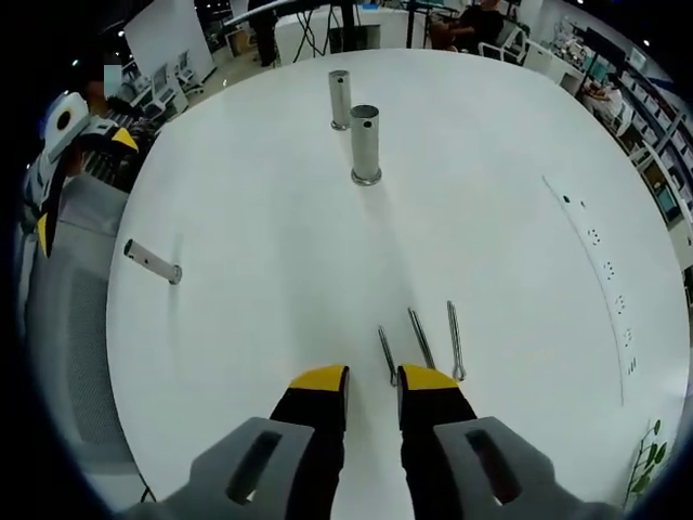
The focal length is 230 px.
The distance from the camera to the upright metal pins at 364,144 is one hundred forty millimetres.
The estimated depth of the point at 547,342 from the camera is one hundred twenty-two millimetres.
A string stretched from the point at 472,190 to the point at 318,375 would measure one hundred seventy-nine millimetres.
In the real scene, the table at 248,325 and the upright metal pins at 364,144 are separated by one hundred forty-five millimetres, point to point.
